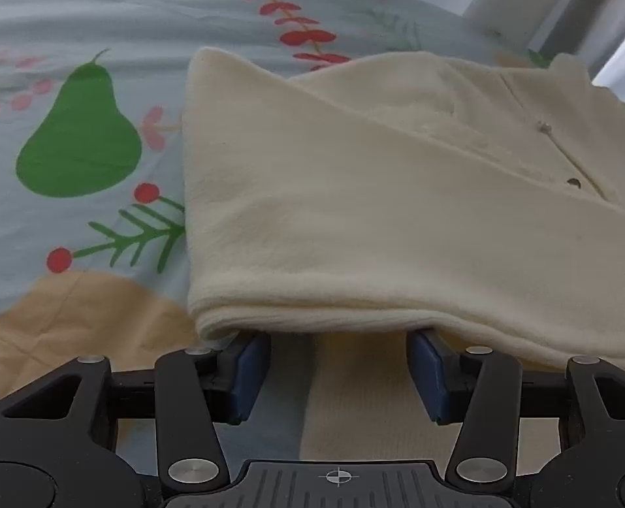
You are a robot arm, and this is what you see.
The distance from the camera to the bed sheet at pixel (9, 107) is 8 in.
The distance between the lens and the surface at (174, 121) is 9 in.
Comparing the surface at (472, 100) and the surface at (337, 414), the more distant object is the surface at (472, 100).
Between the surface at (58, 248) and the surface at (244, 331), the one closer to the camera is the surface at (244, 331).
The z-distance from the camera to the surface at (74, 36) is 9 in.
